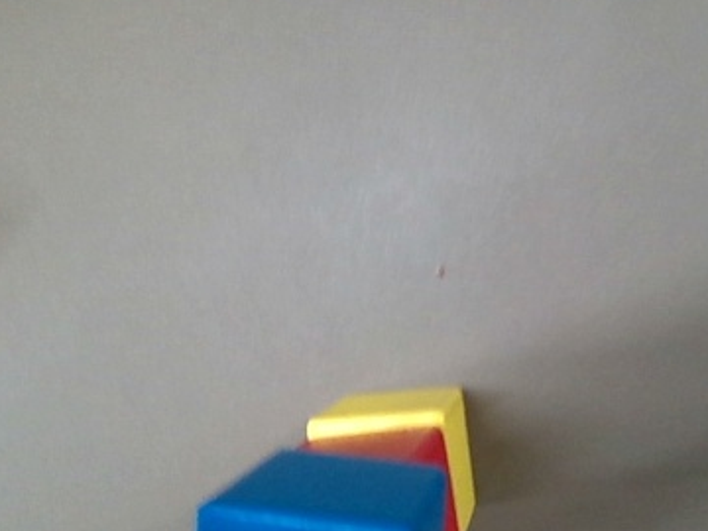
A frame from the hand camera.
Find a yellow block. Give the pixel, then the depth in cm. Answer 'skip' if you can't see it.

<402, 406>, 27 cm

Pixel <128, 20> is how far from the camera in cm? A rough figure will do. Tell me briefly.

The distance between the lens and pixel <128, 20> is 34 cm.

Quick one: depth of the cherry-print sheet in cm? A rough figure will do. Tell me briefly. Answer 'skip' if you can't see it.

skip

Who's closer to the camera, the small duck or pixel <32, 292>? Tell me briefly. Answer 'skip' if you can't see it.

skip

